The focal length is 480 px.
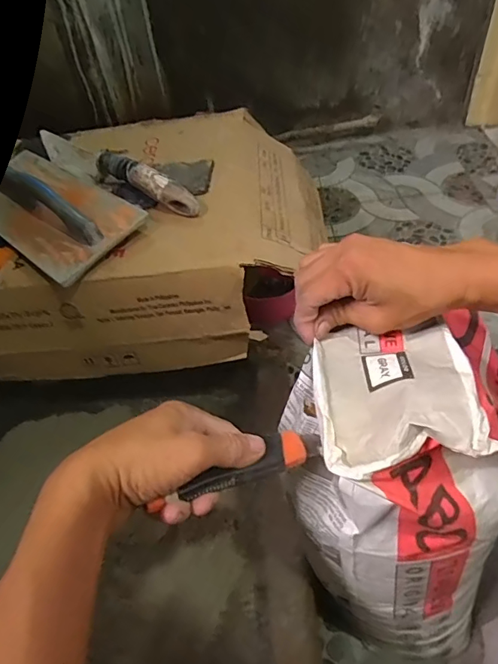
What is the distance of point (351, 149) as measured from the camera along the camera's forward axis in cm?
140.6

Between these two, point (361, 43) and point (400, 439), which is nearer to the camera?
point (400, 439)

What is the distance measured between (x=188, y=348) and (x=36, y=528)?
423mm

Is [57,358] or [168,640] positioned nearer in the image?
[168,640]

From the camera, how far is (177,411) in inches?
13.68

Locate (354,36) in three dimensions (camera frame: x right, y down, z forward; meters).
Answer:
(0.276, -0.774, 1.248)

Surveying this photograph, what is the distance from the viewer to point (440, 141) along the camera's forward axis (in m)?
1.345

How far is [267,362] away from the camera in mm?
765

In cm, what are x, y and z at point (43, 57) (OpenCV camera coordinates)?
(-54.7, -73.4, 127.4)

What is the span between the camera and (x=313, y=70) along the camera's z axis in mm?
1307

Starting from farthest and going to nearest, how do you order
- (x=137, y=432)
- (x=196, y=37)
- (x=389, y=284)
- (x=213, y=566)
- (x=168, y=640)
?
(x=196, y=37), (x=213, y=566), (x=168, y=640), (x=389, y=284), (x=137, y=432)

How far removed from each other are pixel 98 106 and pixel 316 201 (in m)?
0.895

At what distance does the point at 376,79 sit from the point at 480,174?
0.388 m

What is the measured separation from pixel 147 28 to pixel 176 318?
40.18 inches

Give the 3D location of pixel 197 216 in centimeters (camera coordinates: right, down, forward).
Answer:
(-7.1, -16.0, 65.8)

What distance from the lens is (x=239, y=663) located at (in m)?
0.561

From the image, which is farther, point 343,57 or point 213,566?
point 343,57

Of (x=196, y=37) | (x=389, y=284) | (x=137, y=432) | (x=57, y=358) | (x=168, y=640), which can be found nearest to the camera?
(x=137, y=432)

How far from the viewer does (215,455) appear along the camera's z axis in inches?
12.91

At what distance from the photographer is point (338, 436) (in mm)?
342

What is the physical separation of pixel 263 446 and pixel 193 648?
35.6 centimetres

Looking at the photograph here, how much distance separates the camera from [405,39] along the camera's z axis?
4.079 ft

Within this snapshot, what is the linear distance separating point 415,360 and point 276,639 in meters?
0.357
